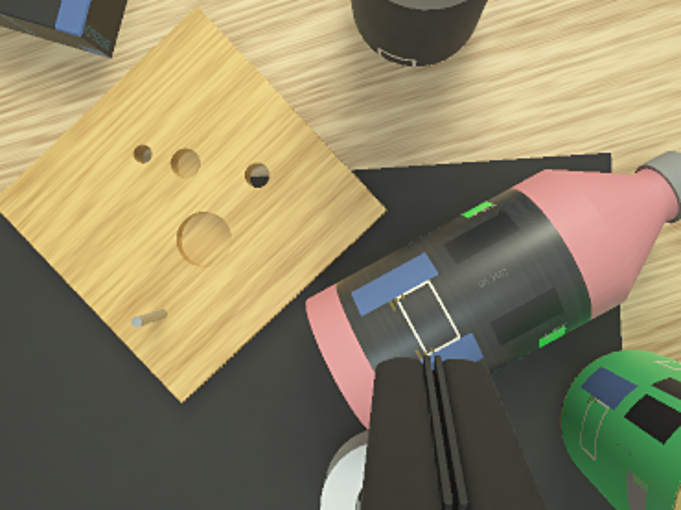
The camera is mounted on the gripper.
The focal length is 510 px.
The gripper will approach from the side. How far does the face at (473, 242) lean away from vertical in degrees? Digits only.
48
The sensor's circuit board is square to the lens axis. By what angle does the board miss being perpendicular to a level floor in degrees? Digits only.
86
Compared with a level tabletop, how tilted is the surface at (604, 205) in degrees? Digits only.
36
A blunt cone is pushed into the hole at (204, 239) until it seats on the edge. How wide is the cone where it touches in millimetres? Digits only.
28
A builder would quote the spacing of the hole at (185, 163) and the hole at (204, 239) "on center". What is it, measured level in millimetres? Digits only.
39
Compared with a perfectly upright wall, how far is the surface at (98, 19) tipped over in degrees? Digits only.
0
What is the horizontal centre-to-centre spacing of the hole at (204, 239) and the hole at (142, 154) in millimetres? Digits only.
53
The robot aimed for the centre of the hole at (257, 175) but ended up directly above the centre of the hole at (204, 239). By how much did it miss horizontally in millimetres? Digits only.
42
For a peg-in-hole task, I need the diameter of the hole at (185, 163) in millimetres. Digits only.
15
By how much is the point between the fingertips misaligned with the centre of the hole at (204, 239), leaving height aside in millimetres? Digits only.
98
